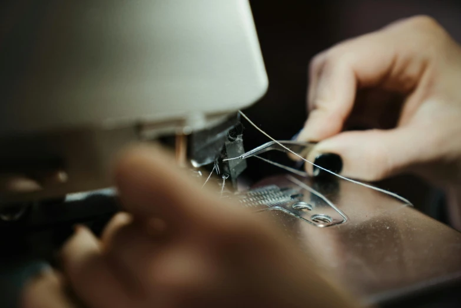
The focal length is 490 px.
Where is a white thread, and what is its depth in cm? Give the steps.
Location: (325, 169)
Edge pixels: (238, 111), (411, 206)
Size in pixels = √((411 − 238)² + (206 − 111)²) = 197 px
Real size ≈ 8.5 cm
Distance from the camera = focal length × real size ÷ size in pixels = 490 × 8.5 ÷ 197 = 21.1 cm
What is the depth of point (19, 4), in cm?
13.9
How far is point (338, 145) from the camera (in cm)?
21.5
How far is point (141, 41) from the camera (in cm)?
14.5
